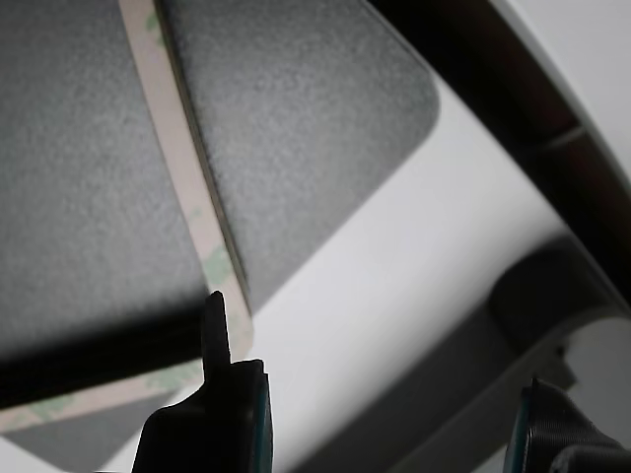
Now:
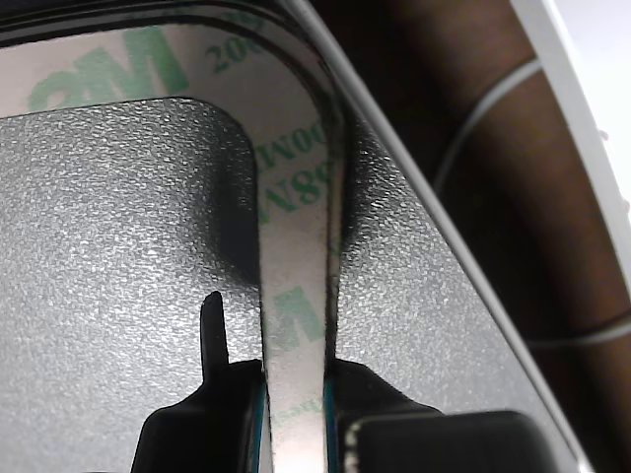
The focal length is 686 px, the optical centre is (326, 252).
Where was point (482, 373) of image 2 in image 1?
out of view
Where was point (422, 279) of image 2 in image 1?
out of view
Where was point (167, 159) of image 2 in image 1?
out of view
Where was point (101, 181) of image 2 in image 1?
out of view
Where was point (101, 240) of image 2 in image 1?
out of view
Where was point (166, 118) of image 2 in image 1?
out of view
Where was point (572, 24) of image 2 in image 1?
out of view
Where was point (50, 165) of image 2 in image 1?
out of view
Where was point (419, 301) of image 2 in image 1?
out of view
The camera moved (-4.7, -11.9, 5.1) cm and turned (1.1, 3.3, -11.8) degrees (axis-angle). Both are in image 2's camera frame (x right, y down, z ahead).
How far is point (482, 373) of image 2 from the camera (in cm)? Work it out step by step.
In image 1: out of view, so can't triangulate
Depth: about 16.5 cm
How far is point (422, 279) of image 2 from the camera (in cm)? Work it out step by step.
In image 1: out of view, so can't triangulate
Depth: about 14.6 cm
